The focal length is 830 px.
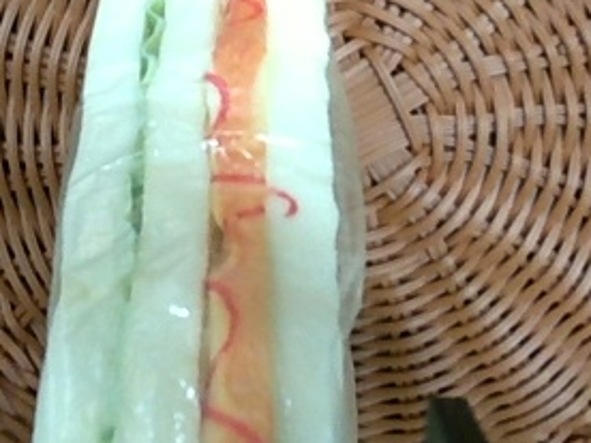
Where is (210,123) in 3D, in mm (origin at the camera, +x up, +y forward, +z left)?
(18, 150, 15)

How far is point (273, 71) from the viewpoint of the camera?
6.15 inches

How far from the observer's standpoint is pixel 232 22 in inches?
6.39

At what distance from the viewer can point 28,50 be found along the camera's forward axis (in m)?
0.21

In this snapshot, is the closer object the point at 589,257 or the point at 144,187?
the point at 144,187

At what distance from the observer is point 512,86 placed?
218 mm

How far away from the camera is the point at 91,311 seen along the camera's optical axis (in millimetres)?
136

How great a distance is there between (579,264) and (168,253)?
0.13 m

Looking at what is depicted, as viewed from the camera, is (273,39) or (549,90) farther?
(549,90)

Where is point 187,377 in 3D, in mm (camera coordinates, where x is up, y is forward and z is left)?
(-24, 129, 17)

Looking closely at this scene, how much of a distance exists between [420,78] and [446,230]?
0.04 metres

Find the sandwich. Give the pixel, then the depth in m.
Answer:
[208, 313], 0.134 m

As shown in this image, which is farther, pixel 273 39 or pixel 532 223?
pixel 532 223

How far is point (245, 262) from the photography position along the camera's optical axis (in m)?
0.14

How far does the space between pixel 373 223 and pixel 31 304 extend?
0.10 m

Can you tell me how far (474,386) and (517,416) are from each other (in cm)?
1.5

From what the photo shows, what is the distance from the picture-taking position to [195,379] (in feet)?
0.42

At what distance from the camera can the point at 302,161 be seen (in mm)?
148
